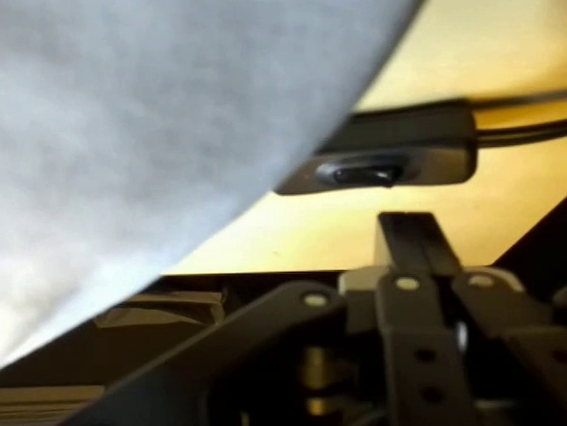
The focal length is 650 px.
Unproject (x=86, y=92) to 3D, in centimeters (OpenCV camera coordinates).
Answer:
(-1.8, -1.1, 5.9)

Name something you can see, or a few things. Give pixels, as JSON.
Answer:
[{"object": "cord switch", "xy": [412, 166]}]

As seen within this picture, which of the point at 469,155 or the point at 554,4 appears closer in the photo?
the point at 554,4

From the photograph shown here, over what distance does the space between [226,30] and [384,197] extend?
18.9 cm

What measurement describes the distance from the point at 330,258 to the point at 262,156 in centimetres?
23.2

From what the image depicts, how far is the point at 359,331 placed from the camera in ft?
0.399

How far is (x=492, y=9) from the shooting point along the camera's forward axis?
5.78 inches

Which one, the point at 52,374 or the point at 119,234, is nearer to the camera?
the point at 119,234

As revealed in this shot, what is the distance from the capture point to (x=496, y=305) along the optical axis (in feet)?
0.398

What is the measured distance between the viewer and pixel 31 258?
71mm

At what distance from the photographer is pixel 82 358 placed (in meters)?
2.216

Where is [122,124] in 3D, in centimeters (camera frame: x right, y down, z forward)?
(-1.6, -0.9, 6.3)

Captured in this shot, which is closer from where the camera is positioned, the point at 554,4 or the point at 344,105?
the point at 344,105

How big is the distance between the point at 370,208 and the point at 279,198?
0.122 feet

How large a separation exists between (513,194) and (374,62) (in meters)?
0.192

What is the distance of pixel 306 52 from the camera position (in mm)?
65

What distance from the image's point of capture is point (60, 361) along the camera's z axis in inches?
86.73

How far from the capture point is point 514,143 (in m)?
0.198
